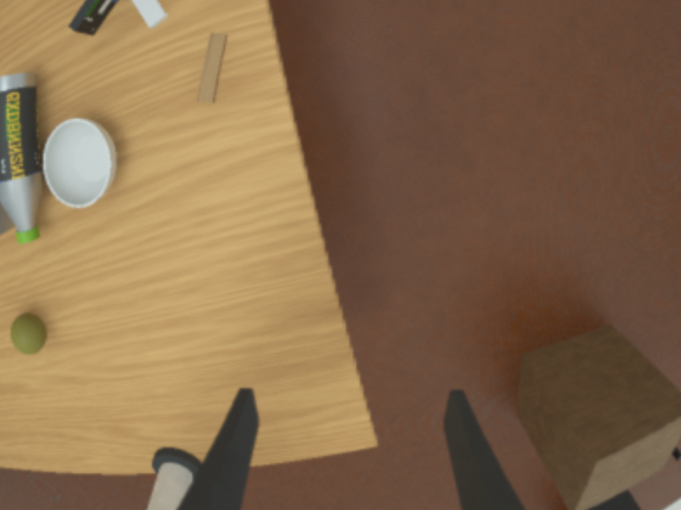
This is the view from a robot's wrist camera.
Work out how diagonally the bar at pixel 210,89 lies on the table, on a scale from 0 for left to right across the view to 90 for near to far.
79°
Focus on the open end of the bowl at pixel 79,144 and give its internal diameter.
8.6 cm
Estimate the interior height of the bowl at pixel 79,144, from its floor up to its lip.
3.2 cm
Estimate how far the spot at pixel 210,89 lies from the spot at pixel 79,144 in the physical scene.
16.2 cm
